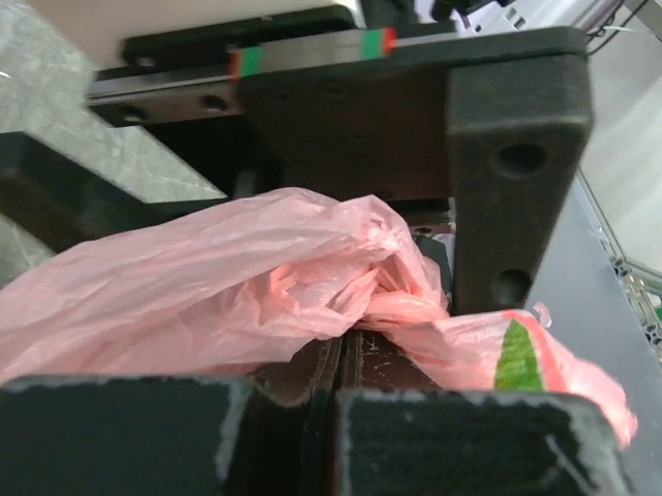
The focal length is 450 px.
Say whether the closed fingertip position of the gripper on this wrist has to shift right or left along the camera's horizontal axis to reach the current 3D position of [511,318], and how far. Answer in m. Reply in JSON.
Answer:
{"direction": "right", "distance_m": 0.031}

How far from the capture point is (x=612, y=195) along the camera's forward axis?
1.267 m

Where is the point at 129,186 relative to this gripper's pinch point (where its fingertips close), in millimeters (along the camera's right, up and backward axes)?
(-158, 65, -202)

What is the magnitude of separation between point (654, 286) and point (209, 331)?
2.750 feet

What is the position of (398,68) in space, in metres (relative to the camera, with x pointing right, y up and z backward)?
(0.011, 0.029, -0.071)

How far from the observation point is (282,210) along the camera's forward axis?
0.280 feet

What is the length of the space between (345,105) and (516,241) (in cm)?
4.1

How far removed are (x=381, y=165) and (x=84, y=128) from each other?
1.104 ft

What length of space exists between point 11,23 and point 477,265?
454 mm

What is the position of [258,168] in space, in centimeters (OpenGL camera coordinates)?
(-2.0, 2.2, -12.9)

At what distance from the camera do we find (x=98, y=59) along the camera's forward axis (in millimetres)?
97

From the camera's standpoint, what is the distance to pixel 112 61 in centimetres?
9.8

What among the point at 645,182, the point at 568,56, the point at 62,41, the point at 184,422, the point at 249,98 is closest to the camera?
the point at 184,422

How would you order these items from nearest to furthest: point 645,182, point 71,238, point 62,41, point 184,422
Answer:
1. point 184,422
2. point 71,238
3. point 62,41
4. point 645,182

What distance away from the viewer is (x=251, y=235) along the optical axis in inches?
3.30

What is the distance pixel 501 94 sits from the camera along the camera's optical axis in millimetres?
63

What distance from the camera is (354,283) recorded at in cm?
9.0

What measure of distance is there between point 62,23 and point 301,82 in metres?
0.050

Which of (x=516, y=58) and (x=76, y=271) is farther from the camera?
(x=76, y=271)

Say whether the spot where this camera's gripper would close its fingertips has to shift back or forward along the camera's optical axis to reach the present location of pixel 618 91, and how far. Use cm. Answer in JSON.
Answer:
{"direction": "forward", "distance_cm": 85.5}

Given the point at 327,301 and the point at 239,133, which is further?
the point at 239,133

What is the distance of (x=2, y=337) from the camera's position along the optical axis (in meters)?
0.089

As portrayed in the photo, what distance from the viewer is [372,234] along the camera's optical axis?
3.42 inches

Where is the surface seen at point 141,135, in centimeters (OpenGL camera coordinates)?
(-15.5, 9.3, -38.3)

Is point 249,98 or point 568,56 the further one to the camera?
point 249,98

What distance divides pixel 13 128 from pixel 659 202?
5.078ft

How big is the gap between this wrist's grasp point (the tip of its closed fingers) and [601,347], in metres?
0.524
